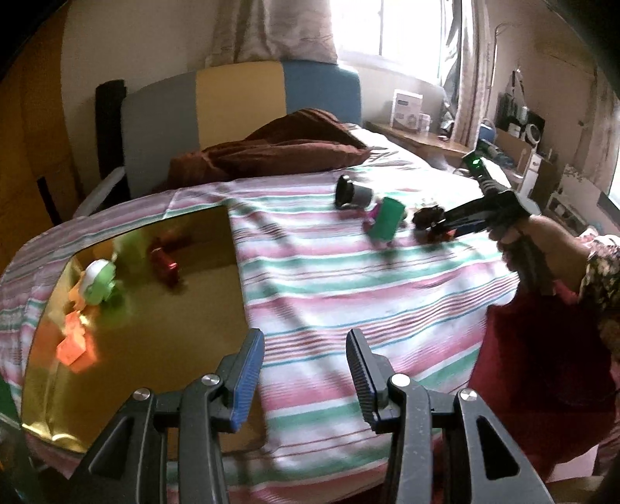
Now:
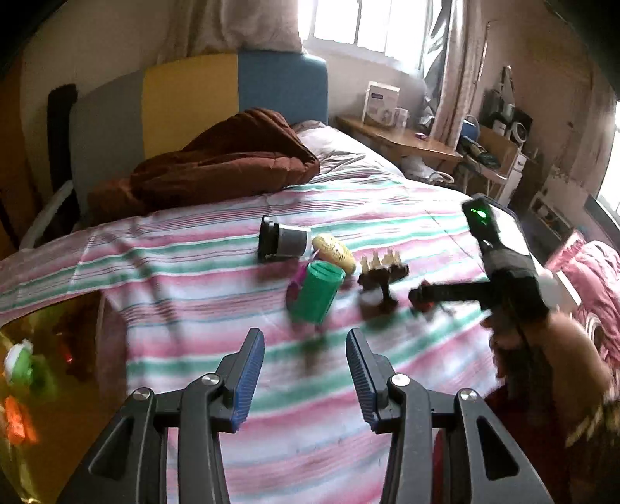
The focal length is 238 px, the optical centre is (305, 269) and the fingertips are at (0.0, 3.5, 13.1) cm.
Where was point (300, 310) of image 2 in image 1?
[376, 232]
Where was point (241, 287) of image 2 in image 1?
[328, 221]
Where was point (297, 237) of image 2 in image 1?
[366, 192]
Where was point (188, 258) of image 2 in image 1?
[281, 204]
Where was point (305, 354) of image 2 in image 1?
[384, 257]
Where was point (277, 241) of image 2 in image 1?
[353, 193]
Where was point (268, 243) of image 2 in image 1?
[345, 194]
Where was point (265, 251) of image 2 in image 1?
[342, 201]
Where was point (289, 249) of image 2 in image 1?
[360, 200]
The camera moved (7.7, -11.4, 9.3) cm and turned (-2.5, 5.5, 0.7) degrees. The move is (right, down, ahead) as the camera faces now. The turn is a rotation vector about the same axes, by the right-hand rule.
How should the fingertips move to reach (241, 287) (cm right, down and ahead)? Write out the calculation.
In image 1: (328, 221)
Lens distortion: small
Without the rotation = (328, 221) rotated by (2.5, -5.5, -0.7) degrees = (305, 210)
Disparity in y = 210 − 287 = -77 px
Pixels from centre = 210 − 269 = -59 px
Depth = (focal length × move down − pixels from centre × move ahead) / disparity = (238 × (-11.4) − (-59) × 9.3) / (-77) = (-2713.2 − (-548.7)) / (-77) = -2164.5 / (-77) = 28.1 cm
Right of the camera ≈ -7.8 cm
Down from the camera ≈ 2.1 cm
Offset = (right, down, depth) − fingertips = (-7.8, 2.1, 28.1) − (0.0, 3.5, 13.1) = (-7.8, -1.4, 15.0) cm
If I closed now, would that point be between the fingertips? no
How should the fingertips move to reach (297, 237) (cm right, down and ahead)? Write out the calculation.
In image 1: (366, 192)
Lens distortion: too large to triangulate
Depth ≈ 29.6 cm
Right of the camera = (x − centre x) × depth / focal length = (297 − 305) × 29.6 / 238 = -1.0 cm
Down from the camera = (y − centre y) × depth / focal length = (237 − 269) × 29.6 / 238 = -4.0 cm
Offset = (right, down, depth) − fingertips = (-1.0, -4.0, 29.6) − (0.0, 3.5, 13.1) = (-1.0, -7.5, 16.5) cm
If I closed now, would that point be between the fingertips? no
